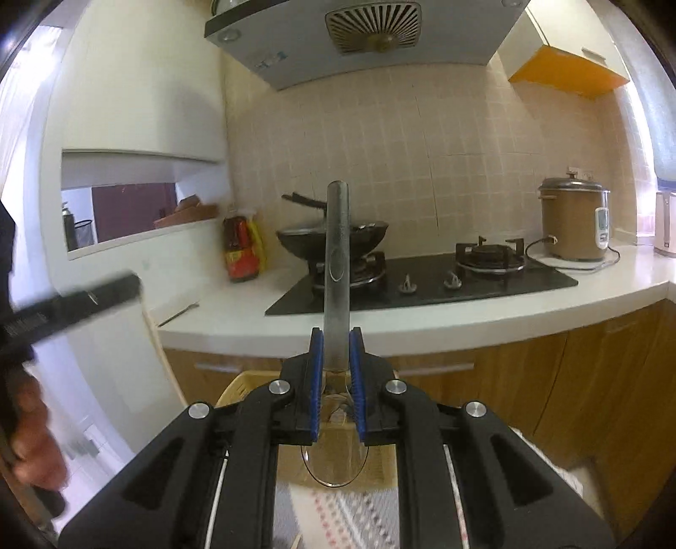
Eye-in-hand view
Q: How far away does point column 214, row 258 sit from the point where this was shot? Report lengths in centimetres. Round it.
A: 89 centimetres
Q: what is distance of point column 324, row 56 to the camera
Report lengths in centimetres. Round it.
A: 69 centimetres
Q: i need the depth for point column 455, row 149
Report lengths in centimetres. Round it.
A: 81 centimetres
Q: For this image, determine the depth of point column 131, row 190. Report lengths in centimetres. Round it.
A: 115 centimetres
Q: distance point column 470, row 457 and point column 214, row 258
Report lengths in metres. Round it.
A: 0.98 metres
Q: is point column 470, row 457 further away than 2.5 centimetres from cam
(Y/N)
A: Y
